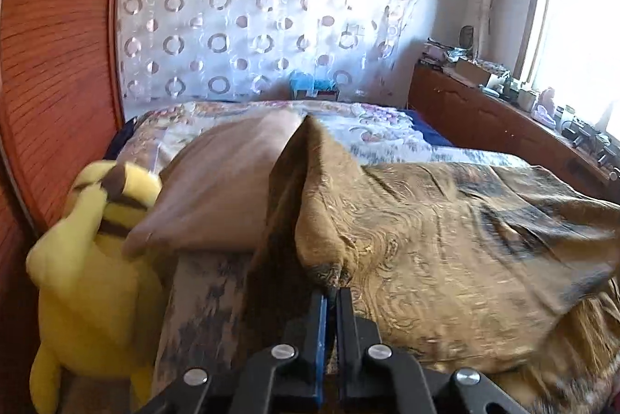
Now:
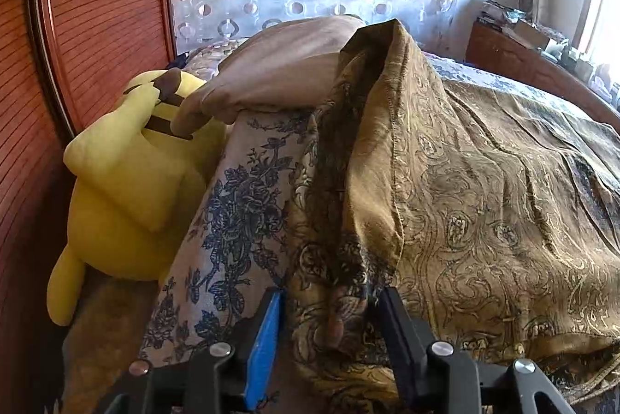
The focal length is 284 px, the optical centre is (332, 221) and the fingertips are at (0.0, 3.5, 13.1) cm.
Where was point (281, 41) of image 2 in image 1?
[216, 158]
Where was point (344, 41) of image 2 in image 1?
[273, 159]
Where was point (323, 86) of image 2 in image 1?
[255, 225]
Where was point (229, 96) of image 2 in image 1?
[169, 244]
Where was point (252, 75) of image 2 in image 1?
[187, 216]
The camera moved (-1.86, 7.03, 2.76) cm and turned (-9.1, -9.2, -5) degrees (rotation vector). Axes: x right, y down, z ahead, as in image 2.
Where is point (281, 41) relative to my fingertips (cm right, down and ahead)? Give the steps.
In image 1: (216, 158)
Lens distortion: too large to triangulate
Estimated depth ~ 26.0 cm
Right of the camera ~ -5.5 cm
Down from the camera ~ -19.5 cm
Offset = (right, down, depth) - fingertips = (-5.5, -19.5, 26.0) - (0.0, 3.5, 13.1) = (-5.5, -23.0, 12.9) cm
Would the fingertips close on that exact spot? no
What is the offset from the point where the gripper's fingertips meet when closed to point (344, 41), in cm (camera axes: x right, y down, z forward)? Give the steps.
In image 1: (273, 159)
Lens distortion: too large to triangulate
Estimated depth ~ 25.6 cm
Right of the camera ~ 1.2 cm
Down from the camera ~ -18.9 cm
Offset = (right, down, depth) - fingertips = (1.2, -18.9, 25.6) - (0.0, 3.5, 13.1) = (1.2, -22.4, 12.5) cm
Would the fingertips close on that exact spot? no
